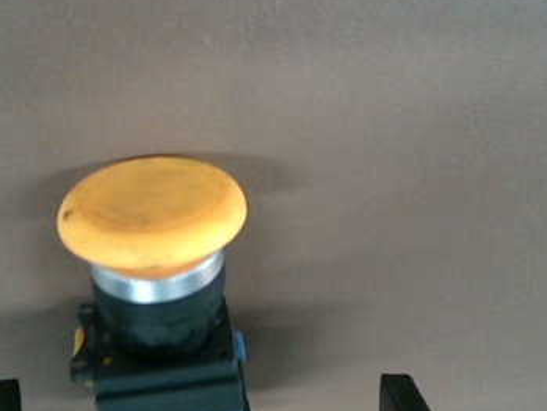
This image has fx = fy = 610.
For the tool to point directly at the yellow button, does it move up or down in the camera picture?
Looks like up.

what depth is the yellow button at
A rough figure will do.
Maybe 5 inches.

